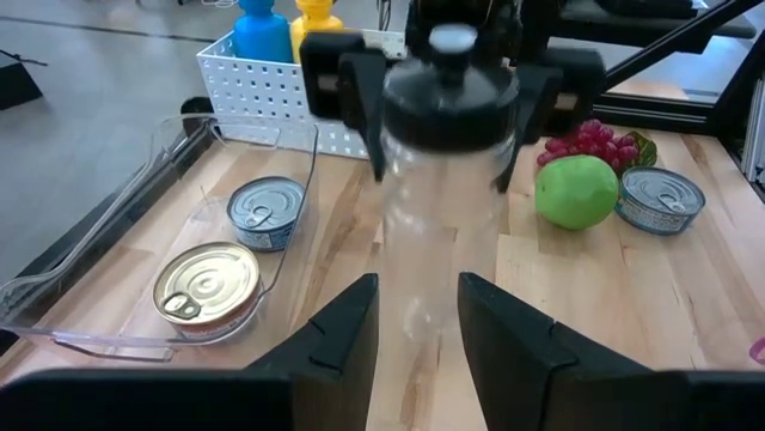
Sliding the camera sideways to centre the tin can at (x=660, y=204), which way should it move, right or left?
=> right
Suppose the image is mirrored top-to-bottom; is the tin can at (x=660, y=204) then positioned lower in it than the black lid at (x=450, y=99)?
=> no
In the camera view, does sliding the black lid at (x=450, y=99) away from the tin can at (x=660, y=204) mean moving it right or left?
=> left
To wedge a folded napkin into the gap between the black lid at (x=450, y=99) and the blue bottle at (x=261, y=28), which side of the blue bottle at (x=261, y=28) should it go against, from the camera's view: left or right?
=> right
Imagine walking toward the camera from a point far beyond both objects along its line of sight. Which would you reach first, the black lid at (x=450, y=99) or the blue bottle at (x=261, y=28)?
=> the blue bottle
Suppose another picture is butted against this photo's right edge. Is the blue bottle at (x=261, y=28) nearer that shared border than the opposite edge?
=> no
